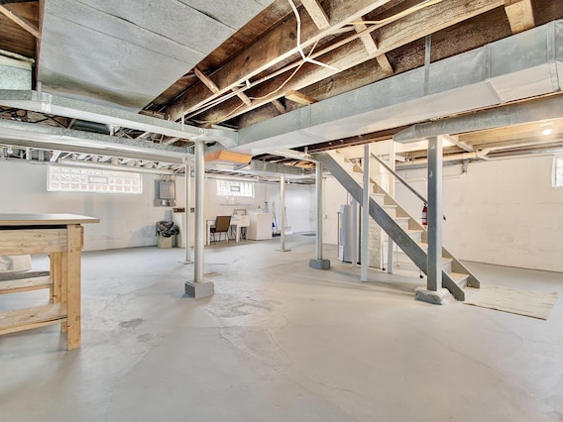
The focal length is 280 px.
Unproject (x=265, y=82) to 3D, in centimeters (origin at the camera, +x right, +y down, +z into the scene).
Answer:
(-16, -124, 265)

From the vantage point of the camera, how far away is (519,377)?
1.84m

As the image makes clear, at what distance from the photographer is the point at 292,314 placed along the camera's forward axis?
9.31 ft

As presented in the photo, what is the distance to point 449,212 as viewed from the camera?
6230 mm

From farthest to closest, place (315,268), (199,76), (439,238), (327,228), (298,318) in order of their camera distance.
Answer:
(327,228), (315,268), (439,238), (298,318), (199,76)

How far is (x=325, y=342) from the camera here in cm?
226

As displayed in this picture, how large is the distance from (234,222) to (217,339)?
657 cm

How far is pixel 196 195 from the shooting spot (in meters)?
3.43

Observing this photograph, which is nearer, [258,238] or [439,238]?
[439,238]

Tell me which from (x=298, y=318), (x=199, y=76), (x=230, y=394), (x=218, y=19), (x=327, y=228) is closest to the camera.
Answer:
(x=218, y=19)

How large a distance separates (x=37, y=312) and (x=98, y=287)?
1795 mm

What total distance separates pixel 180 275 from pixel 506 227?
6194mm

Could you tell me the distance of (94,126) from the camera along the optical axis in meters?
3.60

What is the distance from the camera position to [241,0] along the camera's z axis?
1231 millimetres

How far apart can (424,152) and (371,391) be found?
491 cm

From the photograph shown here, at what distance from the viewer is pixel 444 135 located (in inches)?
132

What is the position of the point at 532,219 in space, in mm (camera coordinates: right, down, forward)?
(4681, 159, 5234)

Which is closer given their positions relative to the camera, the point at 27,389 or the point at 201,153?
the point at 27,389

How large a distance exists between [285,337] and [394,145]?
3.81 m

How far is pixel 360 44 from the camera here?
1840 millimetres

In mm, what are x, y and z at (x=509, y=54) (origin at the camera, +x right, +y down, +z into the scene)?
(1254, -857, 1539)

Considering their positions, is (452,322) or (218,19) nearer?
(218,19)

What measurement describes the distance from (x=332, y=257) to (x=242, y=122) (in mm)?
4003
